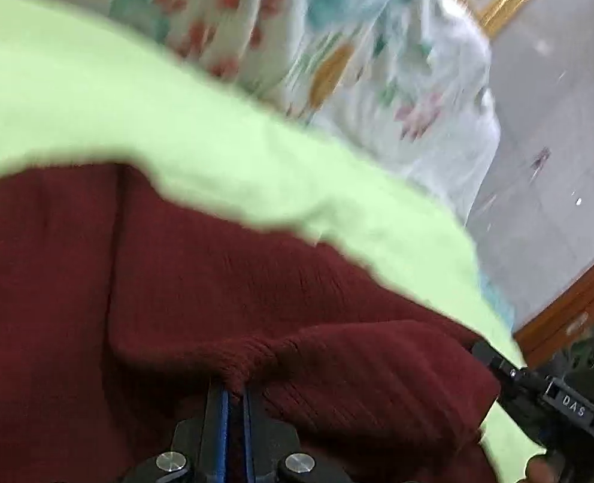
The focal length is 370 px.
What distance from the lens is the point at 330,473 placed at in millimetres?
70

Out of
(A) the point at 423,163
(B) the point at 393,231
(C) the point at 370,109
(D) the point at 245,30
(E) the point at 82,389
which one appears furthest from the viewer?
(A) the point at 423,163

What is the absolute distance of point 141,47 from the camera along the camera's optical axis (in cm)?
35.2

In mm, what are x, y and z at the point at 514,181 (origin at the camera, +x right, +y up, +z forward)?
(945, 284, 1404)

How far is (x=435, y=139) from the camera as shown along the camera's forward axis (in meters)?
0.740

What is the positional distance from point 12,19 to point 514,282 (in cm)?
211.1

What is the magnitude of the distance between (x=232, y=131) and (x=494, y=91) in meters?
1.027

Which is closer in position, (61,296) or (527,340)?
(61,296)

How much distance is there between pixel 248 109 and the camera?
457mm

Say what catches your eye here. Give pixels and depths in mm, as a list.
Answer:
- floral white pillow (302, 12): 417 mm

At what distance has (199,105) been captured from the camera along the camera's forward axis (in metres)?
0.372

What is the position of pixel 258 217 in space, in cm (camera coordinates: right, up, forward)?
(-3.5, 2.2, 33.9)

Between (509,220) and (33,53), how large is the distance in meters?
1.810

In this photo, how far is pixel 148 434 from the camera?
0.424 feet

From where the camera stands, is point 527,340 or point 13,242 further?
point 527,340

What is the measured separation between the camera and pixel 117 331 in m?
0.146

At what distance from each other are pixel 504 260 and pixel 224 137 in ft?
5.838

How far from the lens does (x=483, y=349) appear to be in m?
0.243
